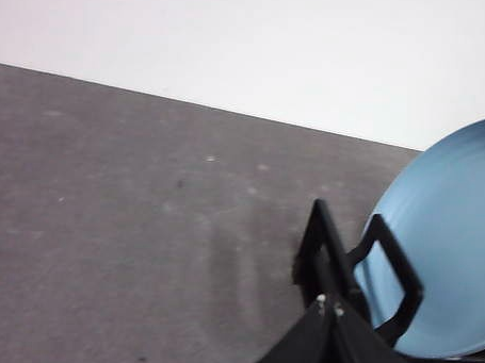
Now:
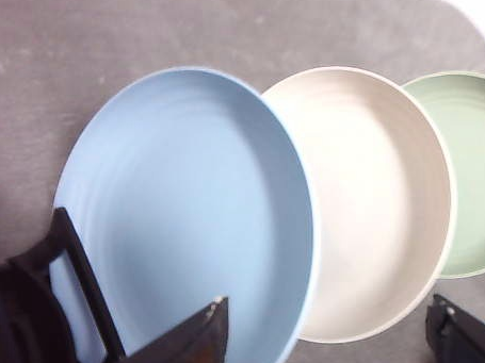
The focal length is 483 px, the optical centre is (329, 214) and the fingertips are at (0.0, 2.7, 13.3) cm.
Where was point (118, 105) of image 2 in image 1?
[420, 162]
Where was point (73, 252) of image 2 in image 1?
[385, 240]
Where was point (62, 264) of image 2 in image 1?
[373, 252]
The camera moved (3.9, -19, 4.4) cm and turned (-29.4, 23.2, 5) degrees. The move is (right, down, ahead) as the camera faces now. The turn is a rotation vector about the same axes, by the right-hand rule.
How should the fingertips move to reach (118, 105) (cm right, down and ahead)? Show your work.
Match in image 1: (420, 162)
Lens distortion: small
With the camera's turn undone = (420, 162) rotated by (29.4, -23.2, -5) degrees = (196, -137)
Parallax in y = -137 - 105 = -242 px
Pixels from centre = -137 - 214 = -351 px
Depth = (focal length * move down - pixels from centre * move ahead) / parallax = (483 * (-19) - (-351) * 4.4) / (-242) = (-9177 - (-1544.4)) / (-242) = -7632.6 / (-242) = 31.5 cm
Right of the camera = (x - centre x) * depth / focal length = (118 - 329) * 31.5 / 483 = -13.8 cm
Down from the camera = (y - centre y) * depth / focal length = (105 - 214) * 31.5 / 483 = -7.1 cm
Offset = (right, down, depth) - fingertips = (-13.8, -7.1, 31.5) - (0.0, 2.7, 13.3) = (-13.8, -9.8, 18.2) cm
Between the fingers? no
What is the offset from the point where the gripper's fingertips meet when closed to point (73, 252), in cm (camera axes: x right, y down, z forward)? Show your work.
Match in image 1: (385, 240)
Lens distortion: small
With the camera's turn undone = (385, 240) rotated by (29.4, -23.2, -5) degrees = (165, -29)
Parallax in y = -29 - 252 = -281 px
Pixels from centre = -29 - 214 = -243 px
Depth = (focal length * move down - pixels from centre * move ahead) / parallax = (483 * (-19) - (-243) * 4.4) / (-281) = (-9177 - (-1069.2)) / (-281) = -8107.8 / (-281) = 28.9 cm
Right of the camera = (x - centre x) * depth / focal length = (73 - 329) * 28.9 / 483 = -15.3 cm
Down from the camera = (y - centre y) * depth / focal length = (252 - 214) * 28.9 / 483 = 2.3 cm
Offset = (right, down, depth) - fingertips = (-15.3, 2.3, 28.9) - (0.0, 2.7, 13.3) = (-15.3, -0.4, 15.6) cm
Between the fingers? no
